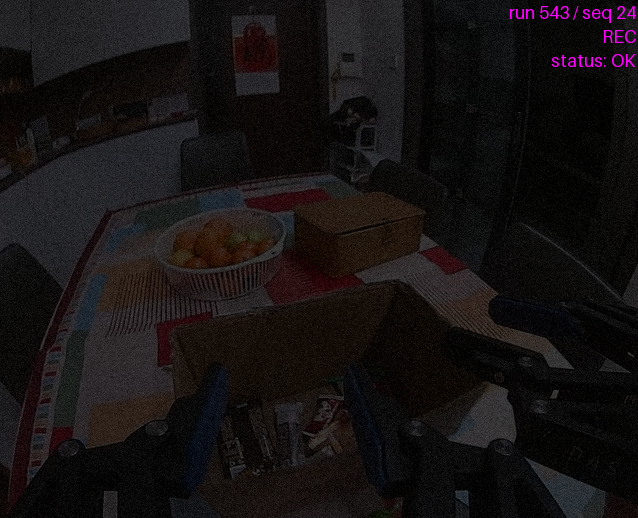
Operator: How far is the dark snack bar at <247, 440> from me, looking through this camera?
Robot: 0.27 m
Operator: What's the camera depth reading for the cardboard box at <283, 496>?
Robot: 0.18 m
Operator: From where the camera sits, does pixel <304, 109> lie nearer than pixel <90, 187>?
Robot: No
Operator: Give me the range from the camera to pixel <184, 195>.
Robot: 1.02 m
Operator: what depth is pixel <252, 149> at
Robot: 2.30 m
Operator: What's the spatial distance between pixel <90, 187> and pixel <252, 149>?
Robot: 1.25 m
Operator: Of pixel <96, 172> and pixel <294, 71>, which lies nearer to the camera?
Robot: Pixel <96, 172>
